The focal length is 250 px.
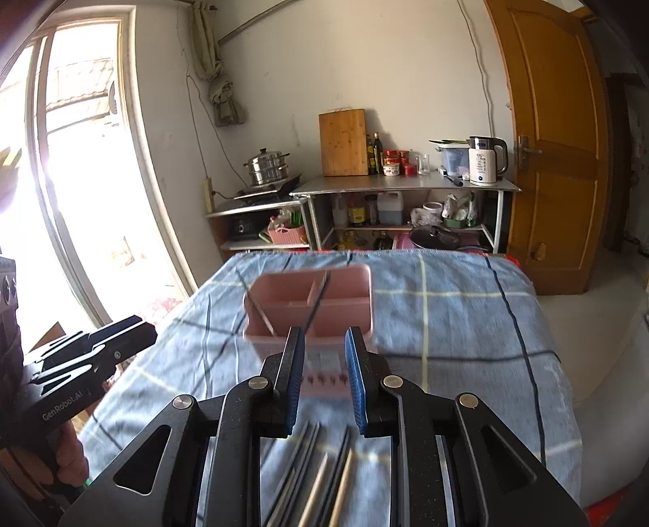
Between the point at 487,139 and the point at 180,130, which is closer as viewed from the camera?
the point at 487,139

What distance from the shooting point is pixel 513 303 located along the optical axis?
1.163 ft

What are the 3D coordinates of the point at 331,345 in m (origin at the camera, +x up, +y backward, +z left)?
(-0.074, -0.247, -0.009)

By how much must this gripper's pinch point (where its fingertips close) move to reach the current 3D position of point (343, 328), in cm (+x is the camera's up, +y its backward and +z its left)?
(-2.9, -15.6, -2.3)

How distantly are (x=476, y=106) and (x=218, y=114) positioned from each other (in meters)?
1.752

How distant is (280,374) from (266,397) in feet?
0.044

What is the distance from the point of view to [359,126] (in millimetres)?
1340

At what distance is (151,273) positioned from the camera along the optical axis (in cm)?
260.8

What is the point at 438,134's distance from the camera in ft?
4.098

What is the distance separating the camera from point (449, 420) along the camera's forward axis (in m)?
0.061

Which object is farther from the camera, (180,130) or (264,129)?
(264,129)

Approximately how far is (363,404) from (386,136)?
162.4 centimetres

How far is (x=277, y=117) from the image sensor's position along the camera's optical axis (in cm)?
149.4

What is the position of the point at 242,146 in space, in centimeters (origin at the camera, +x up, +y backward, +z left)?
(95.9, -166.6, 61.3)

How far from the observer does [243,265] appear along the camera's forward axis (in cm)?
67.5

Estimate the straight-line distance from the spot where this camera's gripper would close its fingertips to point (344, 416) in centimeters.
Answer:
20.0

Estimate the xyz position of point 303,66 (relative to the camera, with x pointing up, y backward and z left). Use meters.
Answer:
(1.371, -1.243, 0.130)

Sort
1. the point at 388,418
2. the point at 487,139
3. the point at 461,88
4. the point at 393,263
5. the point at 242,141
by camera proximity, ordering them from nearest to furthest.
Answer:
the point at 388,418 < the point at 393,263 < the point at 487,139 < the point at 461,88 < the point at 242,141

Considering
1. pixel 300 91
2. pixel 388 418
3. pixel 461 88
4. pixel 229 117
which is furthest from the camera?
pixel 229 117

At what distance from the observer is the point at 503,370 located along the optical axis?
25.6 cm

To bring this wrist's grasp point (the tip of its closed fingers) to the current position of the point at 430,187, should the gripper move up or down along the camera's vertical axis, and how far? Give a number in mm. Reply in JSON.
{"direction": "up", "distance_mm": 431}

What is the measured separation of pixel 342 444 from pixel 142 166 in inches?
62.72

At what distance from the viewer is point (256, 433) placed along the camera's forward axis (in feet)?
0.197

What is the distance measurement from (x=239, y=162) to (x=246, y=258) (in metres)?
1.346

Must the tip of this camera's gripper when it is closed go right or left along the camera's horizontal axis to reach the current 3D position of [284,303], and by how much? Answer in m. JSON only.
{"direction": "left", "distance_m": 0.046}

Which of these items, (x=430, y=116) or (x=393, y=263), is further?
(x=430, y=116)

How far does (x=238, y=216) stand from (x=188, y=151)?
57.4 centimetres
